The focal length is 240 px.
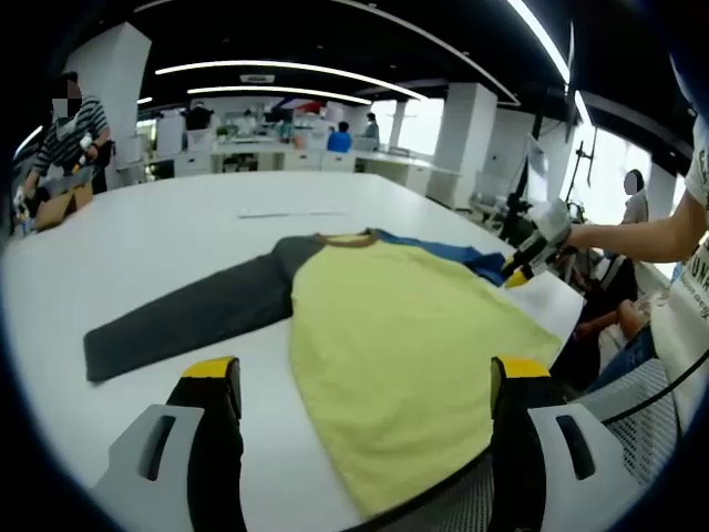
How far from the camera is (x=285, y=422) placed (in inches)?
6.04

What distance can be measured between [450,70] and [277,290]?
5005 millimetres

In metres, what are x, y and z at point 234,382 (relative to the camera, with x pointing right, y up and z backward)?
(-0.059, -0.055, -0.084)

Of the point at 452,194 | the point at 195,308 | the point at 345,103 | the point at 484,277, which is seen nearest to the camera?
the point at 195,308

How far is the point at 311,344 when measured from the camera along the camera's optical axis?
0.235 m

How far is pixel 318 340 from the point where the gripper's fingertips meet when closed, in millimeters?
130

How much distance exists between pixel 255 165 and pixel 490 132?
4883 millimetres

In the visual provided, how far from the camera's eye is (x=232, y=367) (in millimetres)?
87

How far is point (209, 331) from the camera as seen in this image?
0.212m

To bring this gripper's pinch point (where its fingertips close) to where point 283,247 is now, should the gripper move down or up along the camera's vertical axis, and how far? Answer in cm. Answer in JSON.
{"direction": "up", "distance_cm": 7.2}

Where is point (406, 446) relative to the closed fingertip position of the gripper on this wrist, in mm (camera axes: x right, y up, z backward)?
(37, -104, -25)

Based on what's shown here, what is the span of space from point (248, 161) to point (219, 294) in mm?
5027

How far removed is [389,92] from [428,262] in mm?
6683

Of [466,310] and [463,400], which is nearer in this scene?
[463,400]

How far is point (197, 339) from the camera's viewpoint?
19.8cm

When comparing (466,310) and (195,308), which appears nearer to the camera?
(195,308)

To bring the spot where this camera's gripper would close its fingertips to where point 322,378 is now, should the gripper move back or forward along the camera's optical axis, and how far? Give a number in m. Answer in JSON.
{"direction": "forward", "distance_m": 0.077}

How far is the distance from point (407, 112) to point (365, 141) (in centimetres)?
268.0

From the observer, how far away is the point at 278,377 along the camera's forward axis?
192mm

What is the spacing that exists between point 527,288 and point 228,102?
7019mm

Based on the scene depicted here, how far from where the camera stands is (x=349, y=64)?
385.6cm

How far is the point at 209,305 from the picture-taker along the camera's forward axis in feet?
0.805

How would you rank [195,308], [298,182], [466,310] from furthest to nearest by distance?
1. [298,182]
2. [466,310]
3. [195,308]

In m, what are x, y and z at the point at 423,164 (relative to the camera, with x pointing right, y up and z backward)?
(0.899, 1.461, -3.292)

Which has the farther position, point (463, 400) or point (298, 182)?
point (298, 182)

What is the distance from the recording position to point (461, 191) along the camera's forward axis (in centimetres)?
396.4

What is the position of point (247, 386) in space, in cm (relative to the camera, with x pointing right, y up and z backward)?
(-10.7, -11.4, -17.3)
